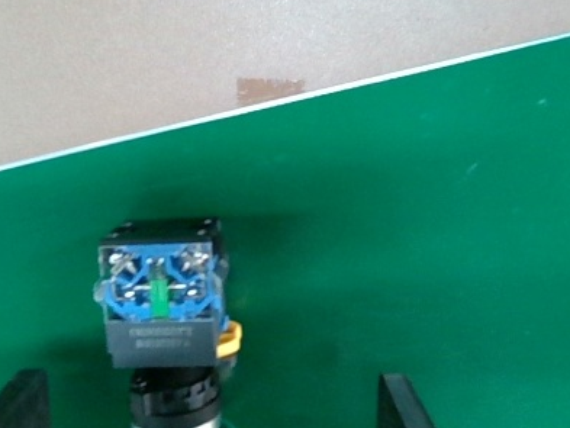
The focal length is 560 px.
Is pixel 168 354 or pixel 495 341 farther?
pixel 495 341

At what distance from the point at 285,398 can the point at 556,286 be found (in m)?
0.095

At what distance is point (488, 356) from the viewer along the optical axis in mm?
188

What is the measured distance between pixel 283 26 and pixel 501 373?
0.157 m

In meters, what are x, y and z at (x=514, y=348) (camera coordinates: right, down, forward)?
(0.074, 0.043, 0.188)

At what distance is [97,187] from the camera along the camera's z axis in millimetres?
177

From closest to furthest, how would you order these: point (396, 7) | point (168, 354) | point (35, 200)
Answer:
point (168, 354) < point (35, 200) < point (396, 7)

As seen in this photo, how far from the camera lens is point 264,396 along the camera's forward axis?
19.2cm

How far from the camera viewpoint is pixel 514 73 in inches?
6.67

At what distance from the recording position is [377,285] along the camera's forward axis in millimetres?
183

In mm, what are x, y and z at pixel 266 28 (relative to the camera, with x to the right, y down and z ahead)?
(-8, -80, 236)

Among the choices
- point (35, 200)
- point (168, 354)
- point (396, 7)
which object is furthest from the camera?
point (396, 7)

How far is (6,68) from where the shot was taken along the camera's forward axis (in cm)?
24.1

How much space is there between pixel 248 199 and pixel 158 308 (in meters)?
0.045

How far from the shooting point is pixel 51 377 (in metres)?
0.191

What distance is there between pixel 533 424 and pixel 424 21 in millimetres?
158

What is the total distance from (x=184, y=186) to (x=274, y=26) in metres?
0.096

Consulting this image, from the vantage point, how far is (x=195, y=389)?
0.159 metres

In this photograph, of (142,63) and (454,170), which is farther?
(142,63)

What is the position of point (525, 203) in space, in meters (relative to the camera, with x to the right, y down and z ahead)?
(0.074, -0.003, 0.178)

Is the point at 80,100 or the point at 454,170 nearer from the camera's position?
the point at 454,170

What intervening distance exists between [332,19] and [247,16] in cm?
3.6

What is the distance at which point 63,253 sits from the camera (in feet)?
0.596
